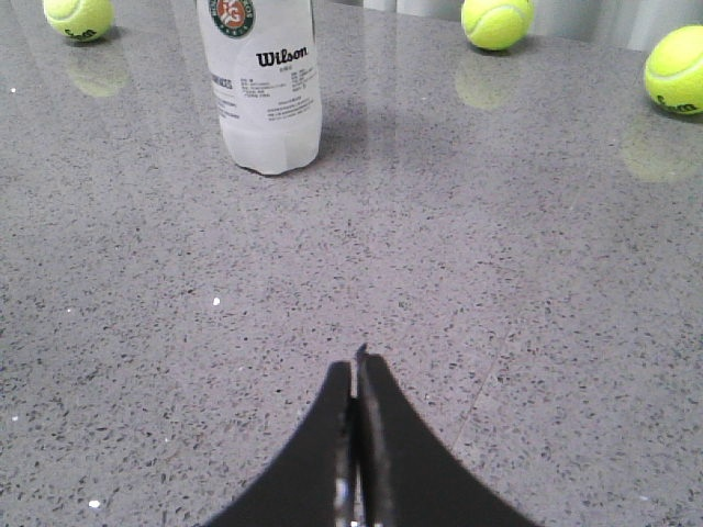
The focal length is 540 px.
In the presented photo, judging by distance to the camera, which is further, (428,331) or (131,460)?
(428,331)

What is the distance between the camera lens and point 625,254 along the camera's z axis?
12.45 inches

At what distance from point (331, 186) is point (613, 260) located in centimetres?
18.3

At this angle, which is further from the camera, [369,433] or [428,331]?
[428,331]

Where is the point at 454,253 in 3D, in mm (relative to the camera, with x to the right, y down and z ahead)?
(63, 1, 320)

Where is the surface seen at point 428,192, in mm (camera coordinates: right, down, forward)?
(55, -40, 368)

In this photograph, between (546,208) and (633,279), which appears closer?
(633,279)

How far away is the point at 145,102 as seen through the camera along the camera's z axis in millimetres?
485

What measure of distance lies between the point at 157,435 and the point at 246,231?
0.464 ft

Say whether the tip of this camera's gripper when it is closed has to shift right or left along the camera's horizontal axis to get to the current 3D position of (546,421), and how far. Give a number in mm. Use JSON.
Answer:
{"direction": "right", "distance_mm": 83}

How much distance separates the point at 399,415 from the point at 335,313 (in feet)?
0.652

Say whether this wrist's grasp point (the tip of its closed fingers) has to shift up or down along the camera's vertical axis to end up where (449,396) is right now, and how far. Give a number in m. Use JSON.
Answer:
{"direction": "down", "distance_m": 0.034}

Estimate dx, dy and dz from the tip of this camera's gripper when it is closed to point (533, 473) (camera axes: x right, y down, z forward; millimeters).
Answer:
(71, 57, 101)

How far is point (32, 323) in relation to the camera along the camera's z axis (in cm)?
28.6

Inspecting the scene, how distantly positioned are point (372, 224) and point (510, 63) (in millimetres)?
288

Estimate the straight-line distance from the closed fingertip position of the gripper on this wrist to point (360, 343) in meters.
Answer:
0.154

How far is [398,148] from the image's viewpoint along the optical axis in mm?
414

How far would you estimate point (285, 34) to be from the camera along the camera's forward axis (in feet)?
1.063

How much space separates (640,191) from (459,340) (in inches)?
7.38

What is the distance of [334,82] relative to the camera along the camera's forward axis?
50.8cm

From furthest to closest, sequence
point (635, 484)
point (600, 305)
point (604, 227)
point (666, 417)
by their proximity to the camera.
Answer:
point (604, 227) → point (600, 305) → point (666, 417) → point (635, 484)

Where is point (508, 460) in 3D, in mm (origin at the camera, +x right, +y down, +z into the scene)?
(65, 86, 223)

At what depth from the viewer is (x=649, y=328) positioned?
27.3cm

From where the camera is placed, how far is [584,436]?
0.230 metres

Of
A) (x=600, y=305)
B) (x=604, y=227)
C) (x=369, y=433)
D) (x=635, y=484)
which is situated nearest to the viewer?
(x=369, y=433)

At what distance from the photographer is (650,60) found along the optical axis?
43.6 centimetres

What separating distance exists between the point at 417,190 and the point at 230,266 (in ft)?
0.455
